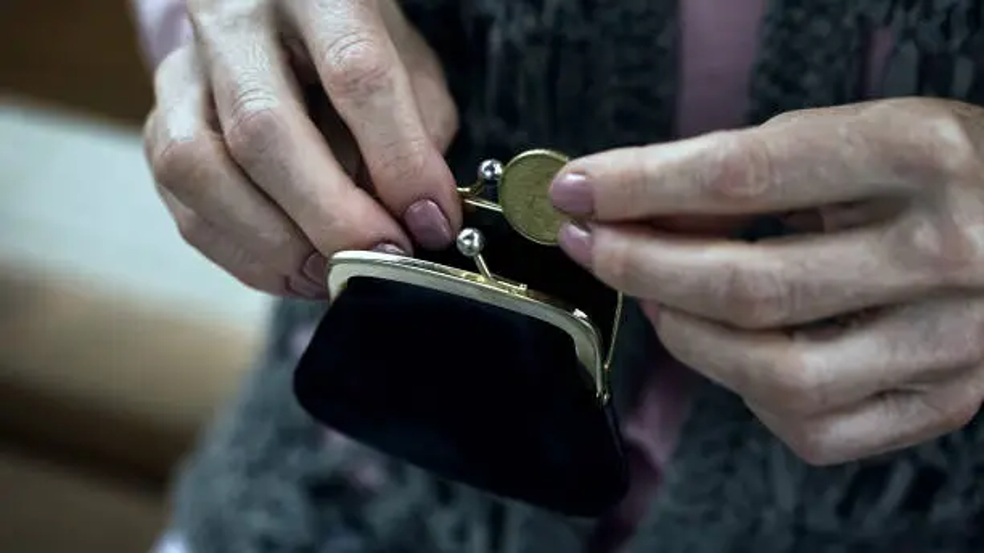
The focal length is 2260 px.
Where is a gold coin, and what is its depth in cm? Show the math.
Position in the image: (533, 195)
Edge pixels: (529, 151), (536, 241)
Size in the image = √((536 − 529)² + (241 − 151)²) = 90 px
True size ≈ 2.3 cm
Distance = focal length × true size ÷ size in the image = 2260 × 2.3 ÷ 90 = 57.8 cm
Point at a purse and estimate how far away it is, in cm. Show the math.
Position in the image: (478, 352)
Edge pixels: (381, 253), (613, 503)
Size in the image = √((613 − 381)² + (503 − 253)²) = 341 px
True size ≈ 9.3 cm
Distance = focal length × true size ÷ size in the image = 2260 × 9.3 ÷ 341 = 61.6 cm
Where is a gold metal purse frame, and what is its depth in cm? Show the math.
Position in the image: (486, 282)
Edge pixels: (338, 253), (621, 311)
Size in the image = √((621 − 338)² + (311 − 253)²) = 289 px
True size ≈ 7.3 cm
Distance = focal length × true size ÷ size in the image = 2260 × 7.3 ÷ 289 = 57.1 cm
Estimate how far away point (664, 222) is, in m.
0.567
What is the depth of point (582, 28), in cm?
61.1
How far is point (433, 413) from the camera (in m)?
0.642
